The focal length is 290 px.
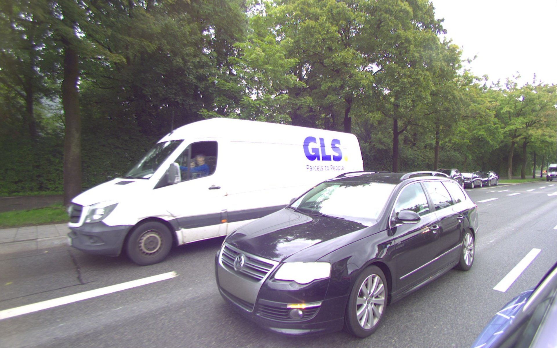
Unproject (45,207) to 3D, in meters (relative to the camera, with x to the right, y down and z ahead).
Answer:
(-6.83, 1.06, 8.58)

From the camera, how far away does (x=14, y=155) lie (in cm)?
1211

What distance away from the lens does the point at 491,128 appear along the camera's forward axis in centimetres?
2979

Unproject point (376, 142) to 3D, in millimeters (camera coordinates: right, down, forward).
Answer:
(10619, -2794, 29908)

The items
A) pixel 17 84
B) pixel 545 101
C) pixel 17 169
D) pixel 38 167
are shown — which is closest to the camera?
pixel 17 169

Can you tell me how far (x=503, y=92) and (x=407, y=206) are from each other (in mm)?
41432

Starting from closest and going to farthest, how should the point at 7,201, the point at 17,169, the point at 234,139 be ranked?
the point at 234,139 < the point at 7,201 < the point at 17,169

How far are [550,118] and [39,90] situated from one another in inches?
1841

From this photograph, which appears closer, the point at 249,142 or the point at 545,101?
the point at 249,142

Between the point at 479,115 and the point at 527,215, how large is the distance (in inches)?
794

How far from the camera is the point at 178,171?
4.86m

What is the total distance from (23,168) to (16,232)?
7814mm

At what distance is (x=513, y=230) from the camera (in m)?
6.94

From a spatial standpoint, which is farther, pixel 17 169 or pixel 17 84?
pixel 17 84

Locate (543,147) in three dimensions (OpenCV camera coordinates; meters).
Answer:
(38.79, -3.28, 41.54)

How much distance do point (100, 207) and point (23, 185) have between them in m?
11.2

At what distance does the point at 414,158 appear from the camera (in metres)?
35.5

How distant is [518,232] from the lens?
22.6ft

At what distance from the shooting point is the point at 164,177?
4820 mm

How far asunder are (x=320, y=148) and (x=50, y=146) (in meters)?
12.5

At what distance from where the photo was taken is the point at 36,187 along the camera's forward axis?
44.9 ft

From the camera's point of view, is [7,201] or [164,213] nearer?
[164,213]

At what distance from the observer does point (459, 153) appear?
37.9 m
